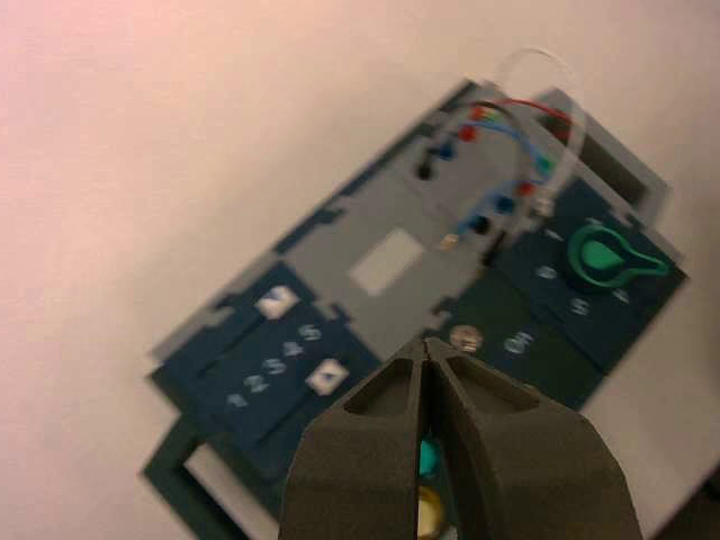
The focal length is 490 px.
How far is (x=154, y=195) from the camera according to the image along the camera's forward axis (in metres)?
0.43

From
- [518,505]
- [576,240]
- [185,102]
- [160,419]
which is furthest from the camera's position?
[185,102]

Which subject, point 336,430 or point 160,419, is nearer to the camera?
point 336,430

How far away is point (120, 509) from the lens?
363mm

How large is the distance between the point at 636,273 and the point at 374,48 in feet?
1.05

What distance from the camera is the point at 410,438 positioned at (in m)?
0.08

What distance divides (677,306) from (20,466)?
545 millimetres

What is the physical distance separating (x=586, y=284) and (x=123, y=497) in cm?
36.2

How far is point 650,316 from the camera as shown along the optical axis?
323 millimetres

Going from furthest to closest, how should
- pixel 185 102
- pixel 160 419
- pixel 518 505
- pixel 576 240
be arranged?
pixel 185 102, pixel 160 419, pixel 576 240, pixel 518 505

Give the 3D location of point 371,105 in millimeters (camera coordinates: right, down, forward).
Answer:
(12, -155, 457)

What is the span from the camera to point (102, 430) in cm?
37.8

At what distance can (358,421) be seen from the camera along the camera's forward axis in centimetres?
8.7

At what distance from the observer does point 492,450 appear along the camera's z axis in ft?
0.26

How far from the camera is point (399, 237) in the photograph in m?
0.33

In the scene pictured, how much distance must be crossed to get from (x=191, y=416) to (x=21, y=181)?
0.906 feet

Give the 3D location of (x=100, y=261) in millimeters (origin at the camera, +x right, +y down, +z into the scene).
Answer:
(-211, -7, 412)

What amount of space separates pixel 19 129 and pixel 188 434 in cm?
32.4

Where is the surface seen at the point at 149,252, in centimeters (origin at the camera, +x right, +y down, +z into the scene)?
(-17.4, -1.4, 41.5)

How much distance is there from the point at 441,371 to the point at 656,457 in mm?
374

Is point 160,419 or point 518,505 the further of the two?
point 160,419

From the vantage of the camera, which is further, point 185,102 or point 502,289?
point 185,102

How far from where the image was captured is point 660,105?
468mm
